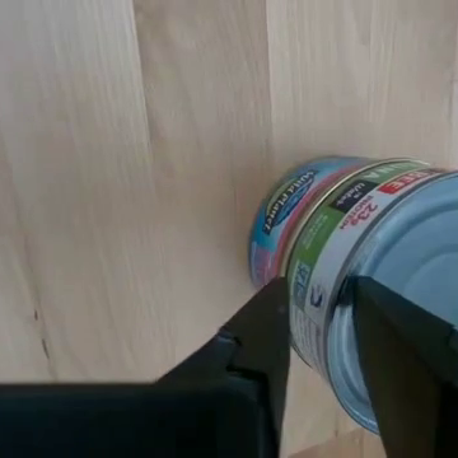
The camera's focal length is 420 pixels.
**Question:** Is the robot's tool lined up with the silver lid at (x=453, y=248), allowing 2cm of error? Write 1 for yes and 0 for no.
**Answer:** 0

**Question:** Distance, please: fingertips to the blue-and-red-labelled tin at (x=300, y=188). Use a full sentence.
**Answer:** The blue-and-red-labelled tin at (x=300, y=188) lies roughly 5.2cm from the fingertips.

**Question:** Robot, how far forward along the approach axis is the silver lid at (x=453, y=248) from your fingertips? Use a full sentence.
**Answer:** Along the tool axis, the silver lid at (x=453, y=248) sits beyond the tool tip by 1.7cm.

